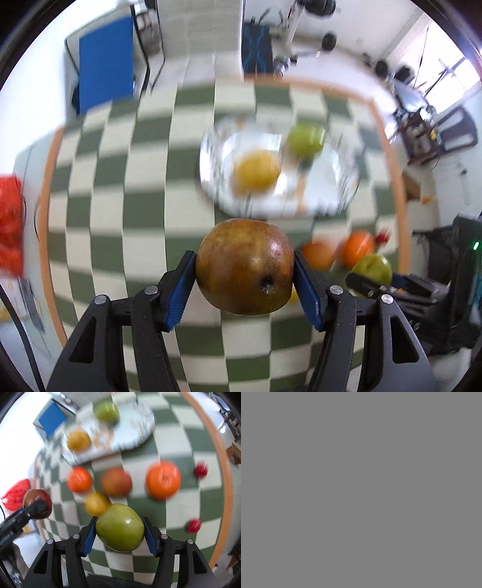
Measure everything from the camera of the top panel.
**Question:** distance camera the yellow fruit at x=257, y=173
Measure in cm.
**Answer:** Roughly 24.5cm from the viewpoint.

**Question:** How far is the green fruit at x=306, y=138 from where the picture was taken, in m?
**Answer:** Somewhere near 0.271m.

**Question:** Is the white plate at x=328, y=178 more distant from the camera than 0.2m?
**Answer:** yes

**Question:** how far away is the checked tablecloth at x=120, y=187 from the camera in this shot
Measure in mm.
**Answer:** Maybe 286mm.

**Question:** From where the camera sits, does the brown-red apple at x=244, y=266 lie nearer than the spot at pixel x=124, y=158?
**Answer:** yes

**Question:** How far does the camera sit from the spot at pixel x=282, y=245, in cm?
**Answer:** 10.1cm or so.

